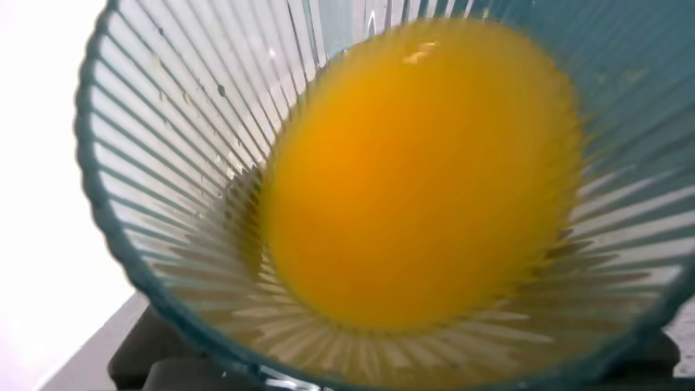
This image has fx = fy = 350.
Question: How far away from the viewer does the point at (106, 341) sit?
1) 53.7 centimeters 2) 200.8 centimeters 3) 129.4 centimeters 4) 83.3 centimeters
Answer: 1)

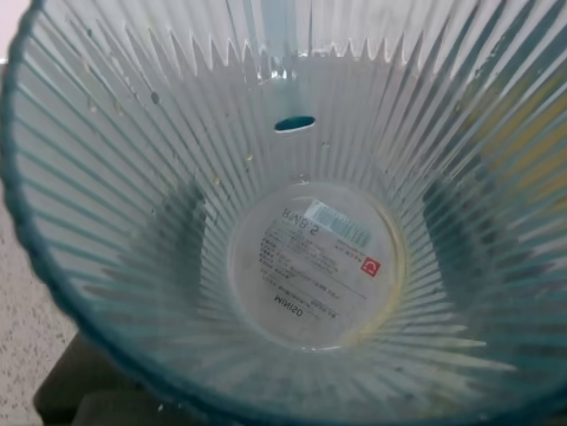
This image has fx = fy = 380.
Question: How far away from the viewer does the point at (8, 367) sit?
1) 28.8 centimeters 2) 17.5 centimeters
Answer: 1)

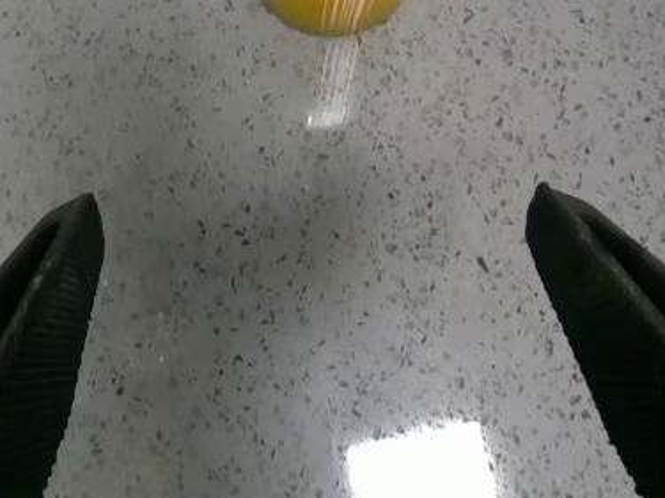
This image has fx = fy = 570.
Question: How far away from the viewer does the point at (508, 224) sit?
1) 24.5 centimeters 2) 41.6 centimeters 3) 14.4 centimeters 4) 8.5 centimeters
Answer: 1)

